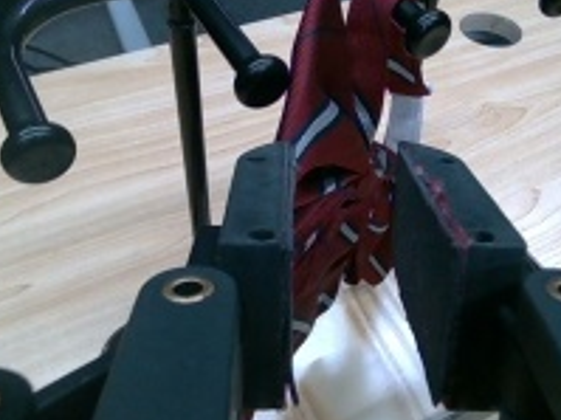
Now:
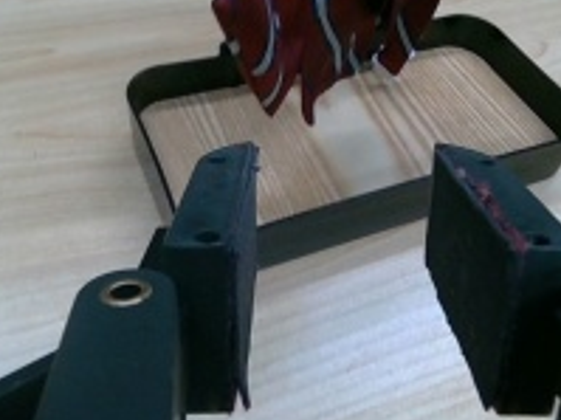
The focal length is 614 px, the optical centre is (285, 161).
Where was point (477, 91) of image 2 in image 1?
hidden
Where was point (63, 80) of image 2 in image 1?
[40, 325]
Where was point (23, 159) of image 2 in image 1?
out of view
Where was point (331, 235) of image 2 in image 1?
out of view
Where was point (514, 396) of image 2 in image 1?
on the gripper
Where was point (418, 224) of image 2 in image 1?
out of view
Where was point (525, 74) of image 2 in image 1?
hidden
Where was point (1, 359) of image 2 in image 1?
out of view
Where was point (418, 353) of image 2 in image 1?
out of view
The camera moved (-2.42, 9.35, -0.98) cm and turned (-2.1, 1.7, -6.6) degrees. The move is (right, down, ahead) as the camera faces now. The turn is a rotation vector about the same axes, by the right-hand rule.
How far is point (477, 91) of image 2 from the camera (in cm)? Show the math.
Same point in image 1: hidden, so can't triangulate
Depth by eye ~ 32.1 cm
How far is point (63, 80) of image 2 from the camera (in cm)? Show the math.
Same point in image 1: (40, 325)
Lens distortion: small
Without the rotation = (40, 325) rotated by (2.1, -1.7, 6.6) degrees = (5, 273)
Parallax in y = 273 - 80 = 193 px
Pixels from centre = 273 - 161 = 112 px
Depth = (focal length * move down - pixels from centre * move ahead) / parallax = (614 * 9.35 - 112 * (-0.98)) / 193 = (5740.9 - (-109.76)) / 193 = 5850.66 / 193 = 30.3 cm
